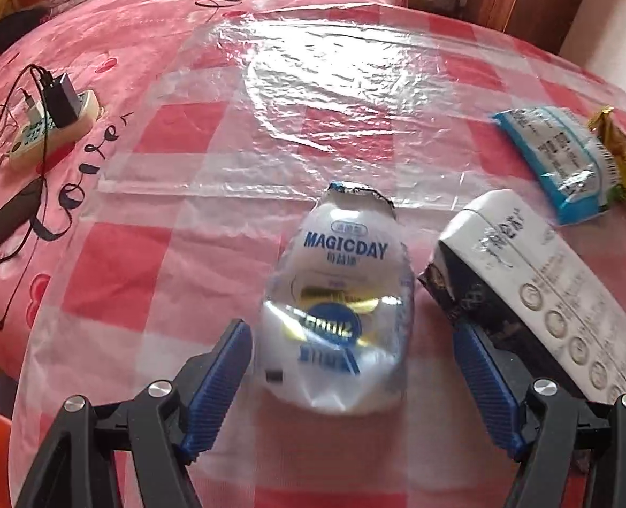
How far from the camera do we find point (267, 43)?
0.856ft

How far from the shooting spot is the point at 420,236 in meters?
0.15

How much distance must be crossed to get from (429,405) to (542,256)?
2.93 inches

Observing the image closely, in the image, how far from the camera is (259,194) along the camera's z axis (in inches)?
6.57

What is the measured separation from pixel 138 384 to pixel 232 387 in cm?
5.5

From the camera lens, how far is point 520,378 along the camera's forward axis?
0.234 ft

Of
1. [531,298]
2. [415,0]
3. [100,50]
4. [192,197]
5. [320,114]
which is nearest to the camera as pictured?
[531,298]

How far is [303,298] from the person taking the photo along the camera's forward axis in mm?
123

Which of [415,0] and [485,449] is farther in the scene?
[415,0]

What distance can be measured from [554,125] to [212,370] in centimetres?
23.2

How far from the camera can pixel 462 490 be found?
9.4 cm

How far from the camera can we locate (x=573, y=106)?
0.23 metres

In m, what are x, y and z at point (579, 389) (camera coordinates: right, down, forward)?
(0.089, 0.049, 0.077)

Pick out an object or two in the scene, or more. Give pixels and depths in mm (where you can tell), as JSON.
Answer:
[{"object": "pink bed", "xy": [154, 16], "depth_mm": 578}, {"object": "yellow wrapper", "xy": [625, 166], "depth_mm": 148}, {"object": "clear plastic sheet", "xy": [346, 91]}]

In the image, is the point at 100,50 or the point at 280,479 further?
the point at 100,50

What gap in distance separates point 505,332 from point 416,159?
11.7 cm

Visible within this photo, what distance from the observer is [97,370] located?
4.73 inches

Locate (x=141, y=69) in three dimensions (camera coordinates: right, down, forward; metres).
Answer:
(-0.304, -0.305, 0.440)
